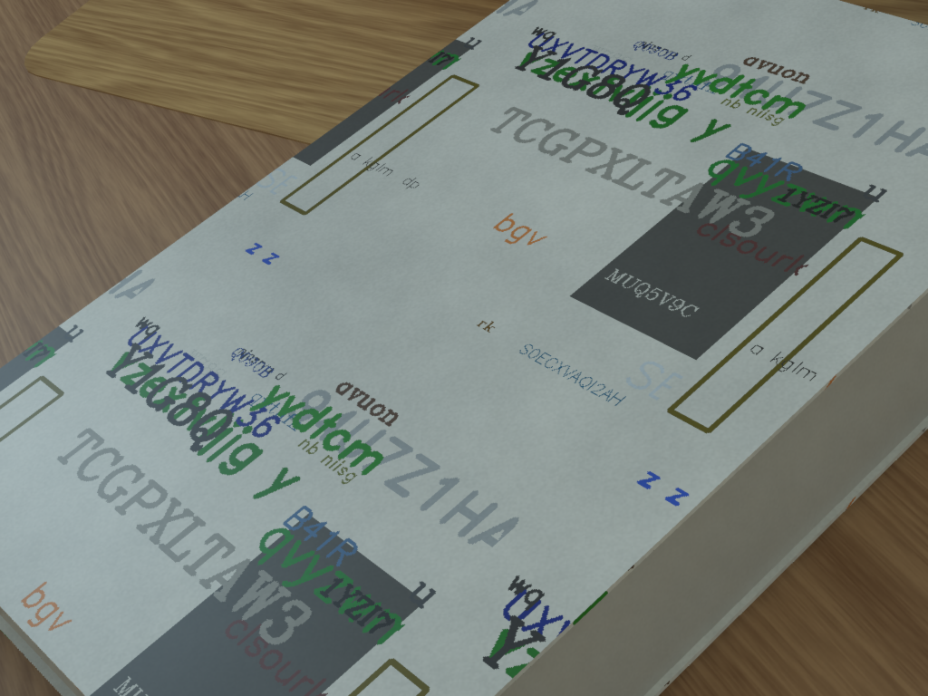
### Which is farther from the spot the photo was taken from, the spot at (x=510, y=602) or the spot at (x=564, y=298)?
the spot at (x=564, y=298)

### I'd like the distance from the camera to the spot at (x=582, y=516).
28.2 centimeters

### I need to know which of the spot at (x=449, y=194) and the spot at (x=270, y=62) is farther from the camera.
the spot at (x=270, y=62)

